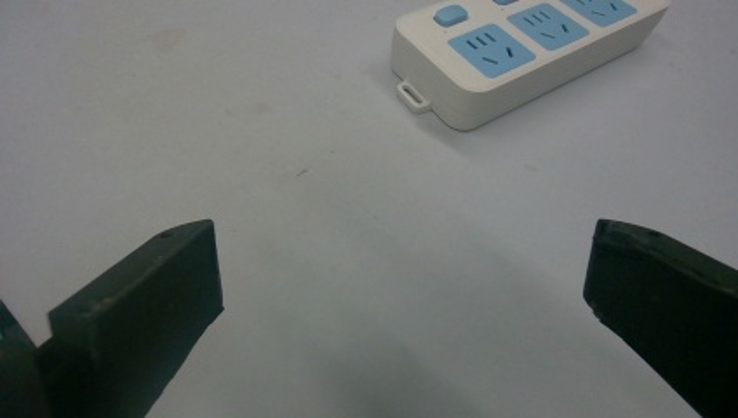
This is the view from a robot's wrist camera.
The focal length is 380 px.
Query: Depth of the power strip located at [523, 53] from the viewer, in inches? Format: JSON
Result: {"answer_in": 7.6}
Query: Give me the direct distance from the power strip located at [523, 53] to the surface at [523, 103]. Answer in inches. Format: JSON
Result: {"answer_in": 1.1}
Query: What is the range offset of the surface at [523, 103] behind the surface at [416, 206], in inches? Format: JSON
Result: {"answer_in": 1.3}
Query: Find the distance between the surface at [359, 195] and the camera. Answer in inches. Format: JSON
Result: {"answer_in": 7.0}
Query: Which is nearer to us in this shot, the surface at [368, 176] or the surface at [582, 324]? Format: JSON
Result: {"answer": "surface at [582, 324]"}
